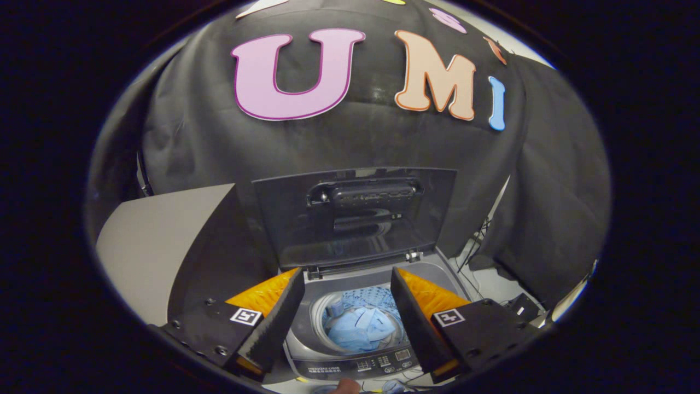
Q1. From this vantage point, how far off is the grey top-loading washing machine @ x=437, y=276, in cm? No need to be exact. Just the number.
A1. 35

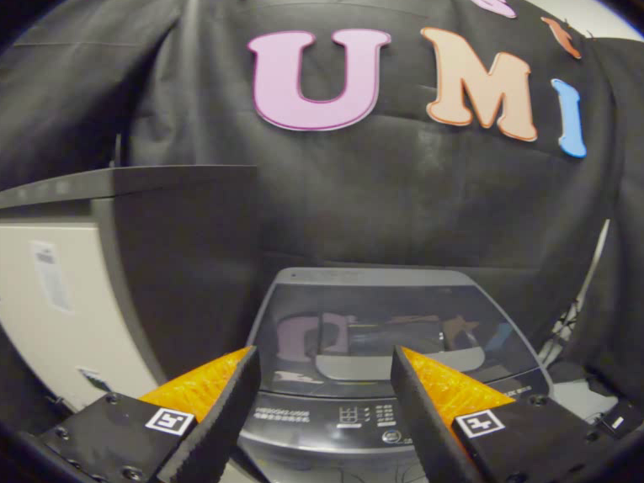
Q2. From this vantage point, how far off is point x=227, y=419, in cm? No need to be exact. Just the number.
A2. 8

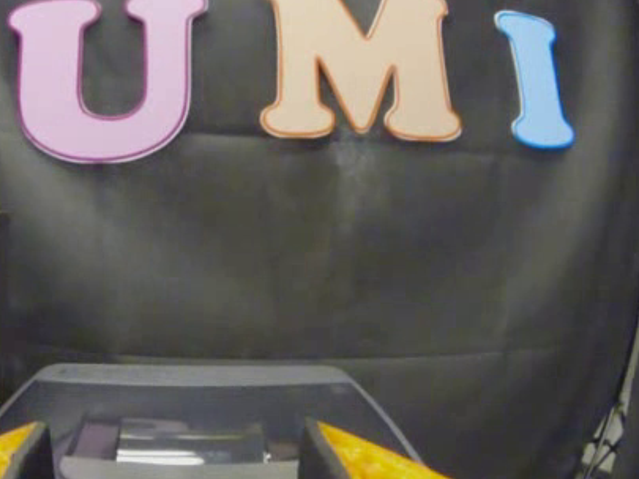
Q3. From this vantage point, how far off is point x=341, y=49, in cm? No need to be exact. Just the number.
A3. 55

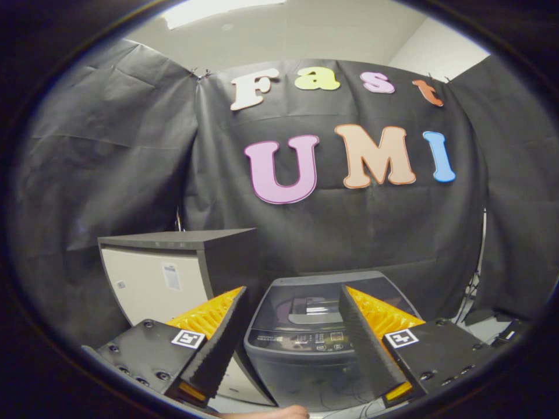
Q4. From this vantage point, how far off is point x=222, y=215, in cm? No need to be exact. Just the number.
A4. 63

